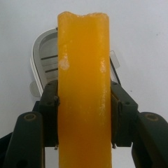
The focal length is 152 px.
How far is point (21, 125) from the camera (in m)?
0.066
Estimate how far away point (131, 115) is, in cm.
7.5
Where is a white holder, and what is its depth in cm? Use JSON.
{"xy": [43, 64], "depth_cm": 17.1}
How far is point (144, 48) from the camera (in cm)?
22.9
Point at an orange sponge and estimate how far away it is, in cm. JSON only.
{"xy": [84, 80], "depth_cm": 8.2}
